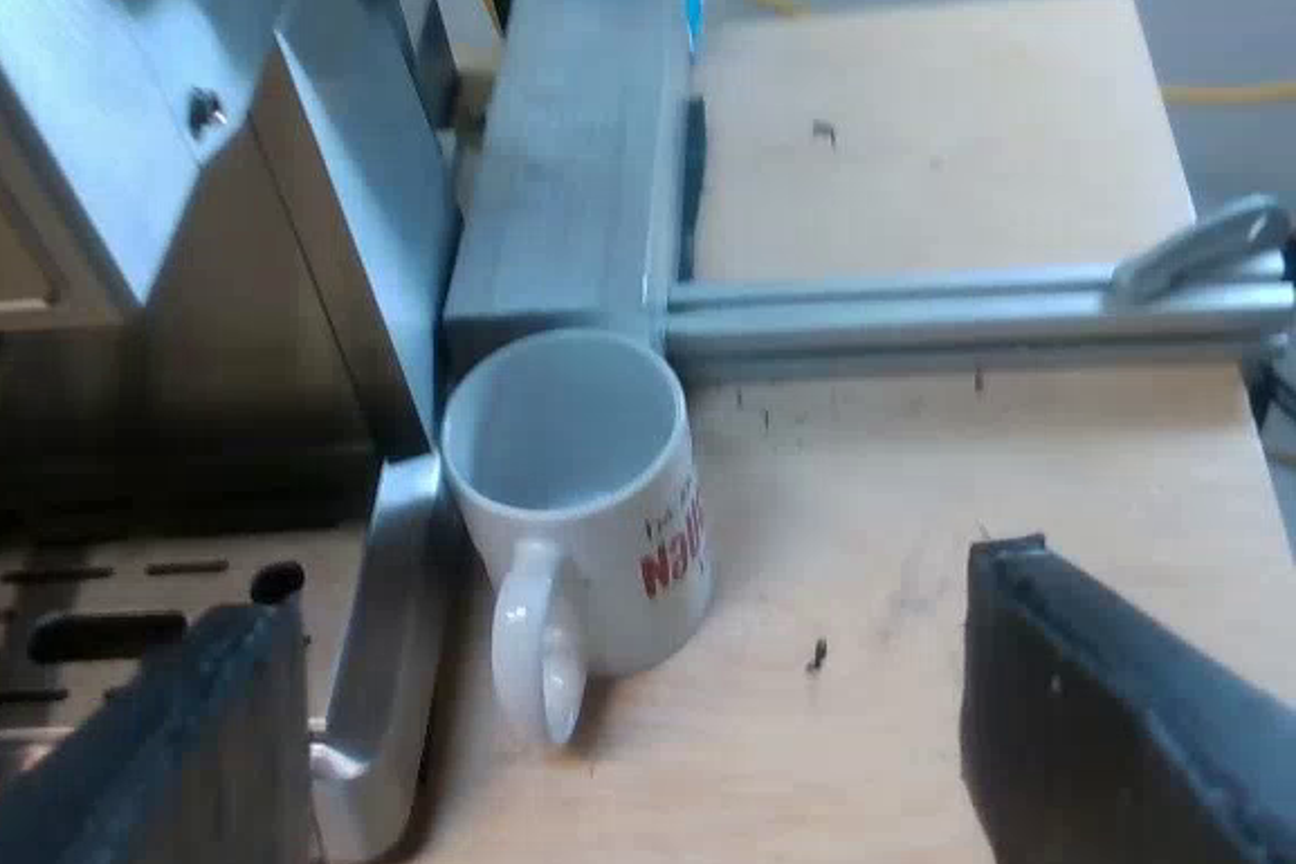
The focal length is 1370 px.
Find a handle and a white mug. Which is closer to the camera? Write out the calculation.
Handle: at (540, 663), depth ≈ 41.3 cm
White mug: at (569, 472), depth ≈ 49.7 cm
Comparison: 41.3 < 49.7
Answer: handle
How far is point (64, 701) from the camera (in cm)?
44.6
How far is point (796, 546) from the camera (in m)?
0.509
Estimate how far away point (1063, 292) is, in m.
0.542
